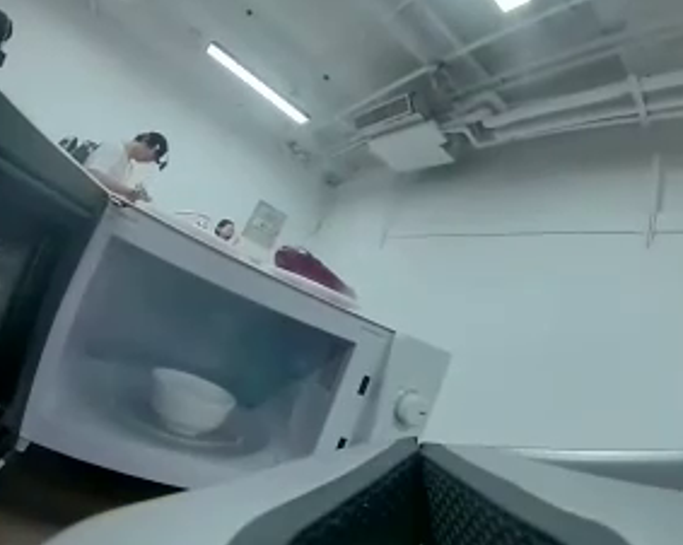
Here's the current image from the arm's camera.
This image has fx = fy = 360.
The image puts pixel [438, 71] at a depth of 260 centimetres.
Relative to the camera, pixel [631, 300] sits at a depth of 158 centimetres.
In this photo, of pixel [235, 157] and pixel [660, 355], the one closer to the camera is pixel [660, 355].
